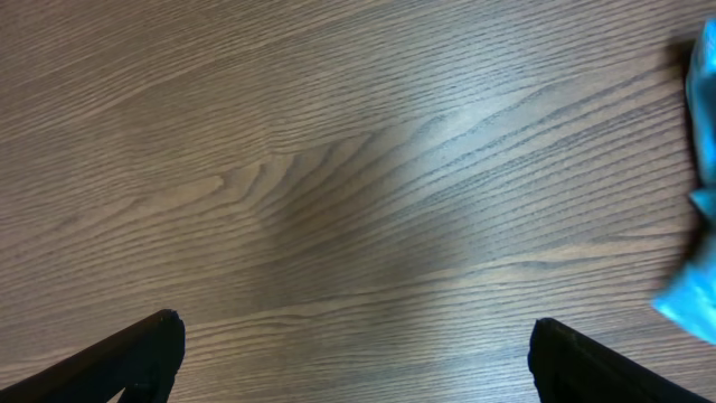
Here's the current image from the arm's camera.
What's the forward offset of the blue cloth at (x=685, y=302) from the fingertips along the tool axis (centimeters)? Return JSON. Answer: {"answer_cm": 13.5}
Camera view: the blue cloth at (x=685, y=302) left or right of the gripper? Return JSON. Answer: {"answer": "right"}
